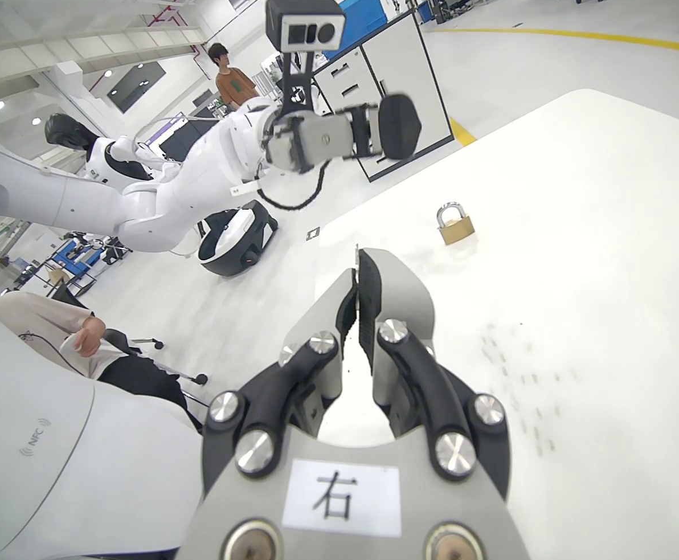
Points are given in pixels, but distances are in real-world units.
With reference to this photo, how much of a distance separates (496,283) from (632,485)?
0.657 feet

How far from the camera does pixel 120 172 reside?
144.7 cm

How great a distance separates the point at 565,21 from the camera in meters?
2.305

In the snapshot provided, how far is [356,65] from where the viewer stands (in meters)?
1.654

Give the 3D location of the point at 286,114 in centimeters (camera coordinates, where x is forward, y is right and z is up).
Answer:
(29.8, -5.9, 18.8)

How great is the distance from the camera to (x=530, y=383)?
0.758 feet

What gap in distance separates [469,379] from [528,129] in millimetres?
462

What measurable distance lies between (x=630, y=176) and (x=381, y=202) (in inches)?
15.38

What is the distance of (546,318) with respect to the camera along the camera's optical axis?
0.835 ft

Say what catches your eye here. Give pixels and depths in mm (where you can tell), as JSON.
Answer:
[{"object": "lock", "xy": [456, 227], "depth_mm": 372}, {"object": "key", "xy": [357, 252]}]

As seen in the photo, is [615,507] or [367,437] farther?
[367,437]

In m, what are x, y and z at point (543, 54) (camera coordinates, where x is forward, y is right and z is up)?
(2.112, 1.789, 1.974)

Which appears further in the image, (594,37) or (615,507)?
(594,37)

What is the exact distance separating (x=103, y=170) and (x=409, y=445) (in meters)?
1.970

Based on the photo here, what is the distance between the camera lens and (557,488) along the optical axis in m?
0.181

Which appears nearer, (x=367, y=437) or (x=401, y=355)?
(x=401, y=355)

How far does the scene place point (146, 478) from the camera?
340mm

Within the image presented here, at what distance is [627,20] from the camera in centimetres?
175.0
